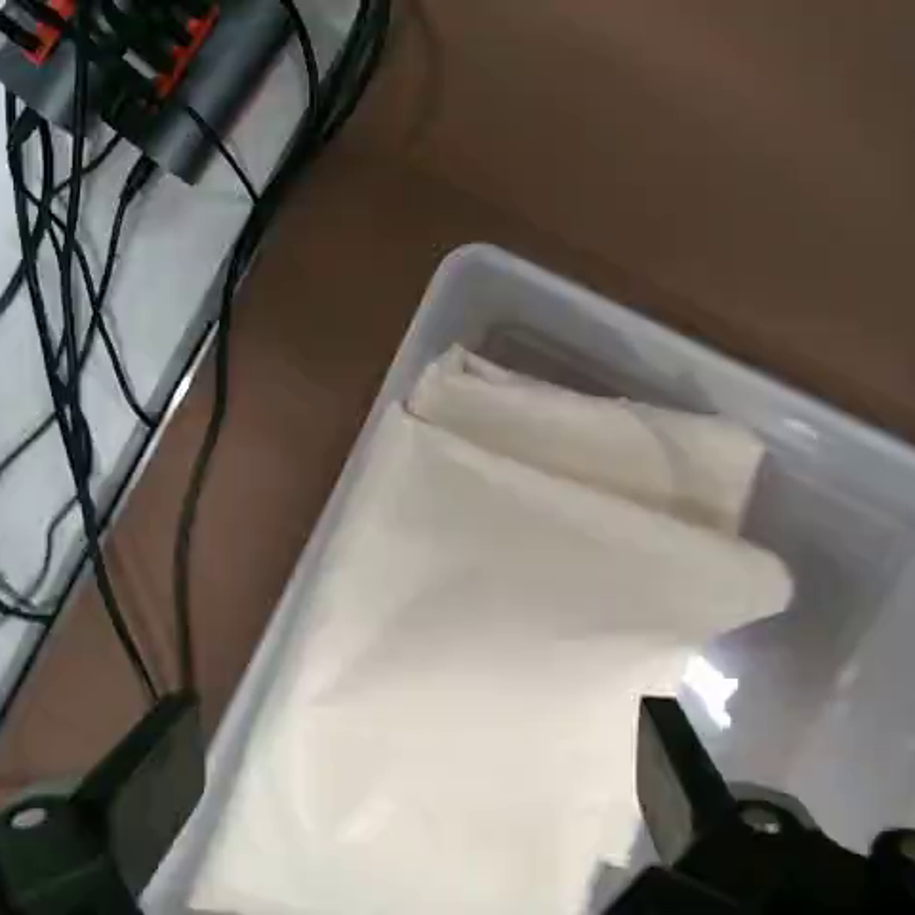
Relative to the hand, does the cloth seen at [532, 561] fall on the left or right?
right
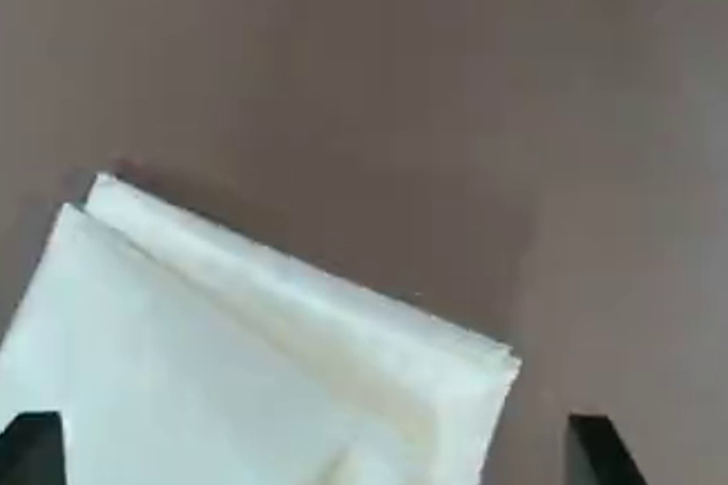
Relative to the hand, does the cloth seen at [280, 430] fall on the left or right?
left
